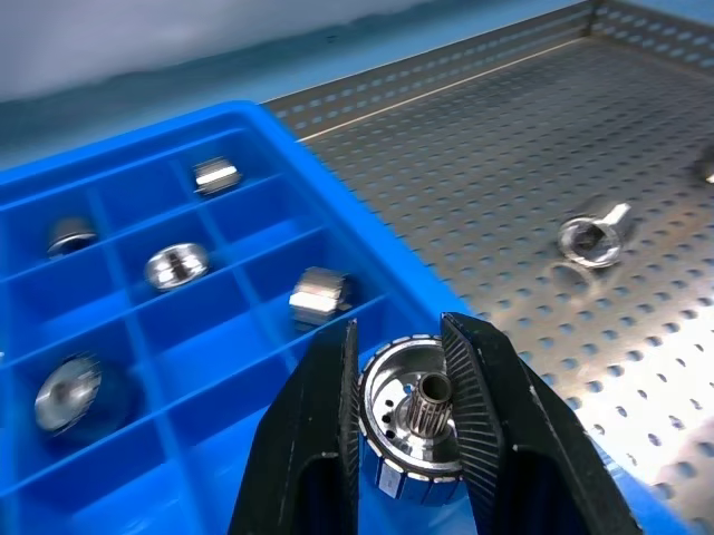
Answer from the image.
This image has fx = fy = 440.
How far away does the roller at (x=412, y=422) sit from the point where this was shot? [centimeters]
11
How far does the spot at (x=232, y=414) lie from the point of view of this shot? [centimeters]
19
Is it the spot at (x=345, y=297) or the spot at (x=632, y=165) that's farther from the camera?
spot at (x=632, y=165)
